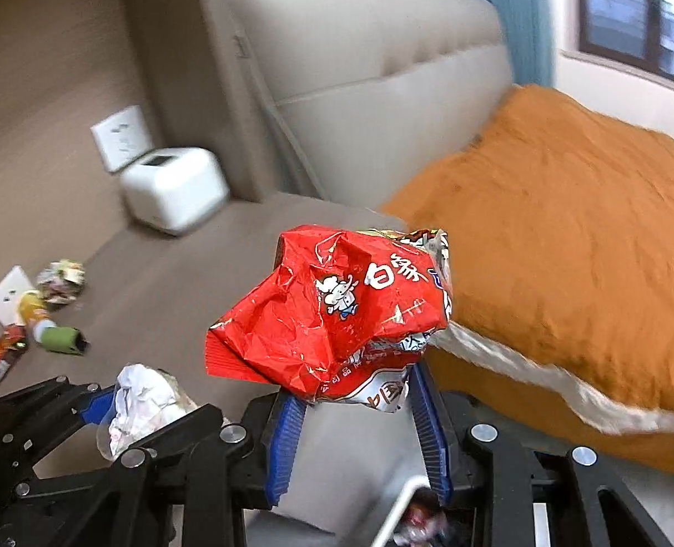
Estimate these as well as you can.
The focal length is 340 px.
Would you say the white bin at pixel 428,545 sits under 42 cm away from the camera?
No.
